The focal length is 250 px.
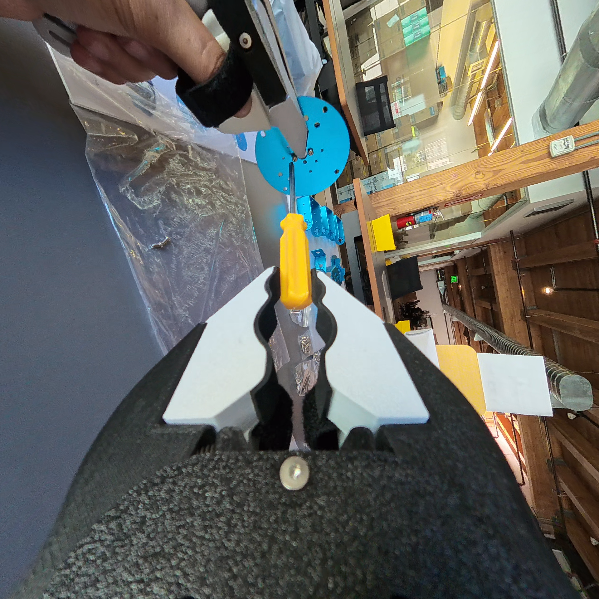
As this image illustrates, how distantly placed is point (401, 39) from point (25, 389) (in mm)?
5669

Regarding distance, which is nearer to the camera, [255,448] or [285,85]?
[285,85]

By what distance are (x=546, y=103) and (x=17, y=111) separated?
14.659ft

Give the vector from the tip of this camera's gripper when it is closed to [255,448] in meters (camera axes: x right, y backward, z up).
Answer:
(-0.045, -0.107, -0.169)

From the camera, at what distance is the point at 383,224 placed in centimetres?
147.7

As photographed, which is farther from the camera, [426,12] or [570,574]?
[570,574]

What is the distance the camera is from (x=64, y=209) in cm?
14.7

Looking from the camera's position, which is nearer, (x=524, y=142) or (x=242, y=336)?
(x=242, y=336)

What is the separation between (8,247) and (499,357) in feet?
4.65

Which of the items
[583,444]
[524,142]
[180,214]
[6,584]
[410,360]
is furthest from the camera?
[583,444]

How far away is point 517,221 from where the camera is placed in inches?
167.45

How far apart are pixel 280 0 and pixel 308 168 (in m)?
0.43

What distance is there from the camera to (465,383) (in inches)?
46.61

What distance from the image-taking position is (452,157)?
143.19 inches

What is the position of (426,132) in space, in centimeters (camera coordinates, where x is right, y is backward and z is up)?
(189.9, -375.4, 249.6)

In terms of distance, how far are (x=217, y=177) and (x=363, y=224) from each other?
3.675ft

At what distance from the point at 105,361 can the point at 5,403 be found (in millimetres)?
43

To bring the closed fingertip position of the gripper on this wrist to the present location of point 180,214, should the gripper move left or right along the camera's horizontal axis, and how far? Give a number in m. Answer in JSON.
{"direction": "left", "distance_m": 0.105}

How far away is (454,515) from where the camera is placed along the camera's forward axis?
0.144 feet

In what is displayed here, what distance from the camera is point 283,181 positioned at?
0.23 m

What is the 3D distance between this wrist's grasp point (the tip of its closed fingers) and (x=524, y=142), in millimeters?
4624

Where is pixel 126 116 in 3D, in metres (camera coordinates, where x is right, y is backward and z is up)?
(-0.131, -0.191, 0.139)

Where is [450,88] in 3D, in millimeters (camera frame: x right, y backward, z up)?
(2192, -3652, 3062)

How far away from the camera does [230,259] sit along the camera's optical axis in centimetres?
27.6

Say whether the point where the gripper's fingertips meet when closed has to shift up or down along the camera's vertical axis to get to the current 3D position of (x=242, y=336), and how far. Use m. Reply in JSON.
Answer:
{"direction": "down", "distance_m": 0.028}

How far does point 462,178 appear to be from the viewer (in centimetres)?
223.0

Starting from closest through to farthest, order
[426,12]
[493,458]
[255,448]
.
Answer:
[493,458] < [255,448] < [426,12]
